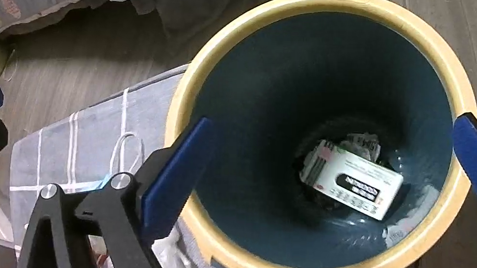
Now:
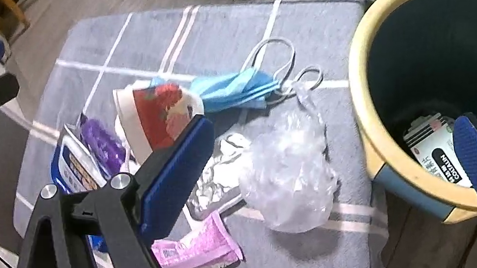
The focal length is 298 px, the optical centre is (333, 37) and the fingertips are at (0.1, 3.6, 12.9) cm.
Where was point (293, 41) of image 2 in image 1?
[139, 133]
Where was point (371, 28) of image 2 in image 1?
[184, 106]
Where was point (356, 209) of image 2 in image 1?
out of view
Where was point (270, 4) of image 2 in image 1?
[121, 96]
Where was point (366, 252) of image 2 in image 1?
out of view
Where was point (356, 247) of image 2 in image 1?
out of view
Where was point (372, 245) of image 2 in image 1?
out of view
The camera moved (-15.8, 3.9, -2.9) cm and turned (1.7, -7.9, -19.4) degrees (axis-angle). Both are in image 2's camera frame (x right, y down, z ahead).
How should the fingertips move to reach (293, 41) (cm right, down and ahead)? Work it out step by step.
Match in image 1: (139, 133)
Lens distortion: too large to triangulate
Depth by eye ≈ 32.6 cm
Right of the camera = (x - centre x) × depth / focal length = (293 - 333) × 32.6 / 298 = -4.4 cm
Down from the camera = (y - centre y) × depth / focal length = (41 - 37) × 32.6 / 298 = 0.4 cm
From the fingertips = (right, down, depth) - fingertips = (-4.4, 0.4, 32.6) - (0.1, 3.6, 12.9) = (-4.5, -3.2, 19.7) cm
Between the fingers? no
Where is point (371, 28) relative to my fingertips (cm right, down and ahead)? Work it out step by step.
Match in image 1: (184, 106)
Lens distortion: too large to triangulate
Depth by eye ≈ 28.5 cm
Right of the camera = (x - centre x) × depth / focal length = (371 - 333) × 28.5 / 298 = 3.6 cm
Down from the camera = (y - centre y) × depth / focal length = (28 - 37) × 28.5 / 298 = -0.9 cm
From the fingertips = (right, down, depth) - fingertips = (3.6, -0.9, 28.5) - (0.1, 3.6, 12.9) = (3.5, -4.5, 15.6) cm
Between the fingers? no
